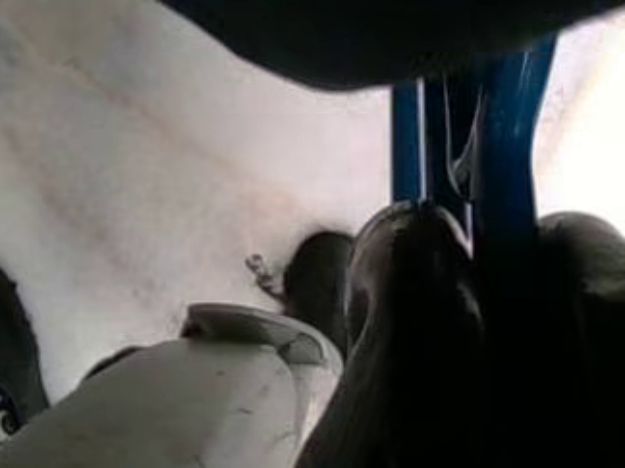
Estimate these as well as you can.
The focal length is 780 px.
- pixel x=66, y=14 range from camera (centimetres): 63.0
- pixel x=101, y=112 range from camera (centimetres): 63.3
- pixel x=16, y=205 range from camera (centimetres): 65.2
- pixel x=120, y=176 range from camera (centimetres): 63.7
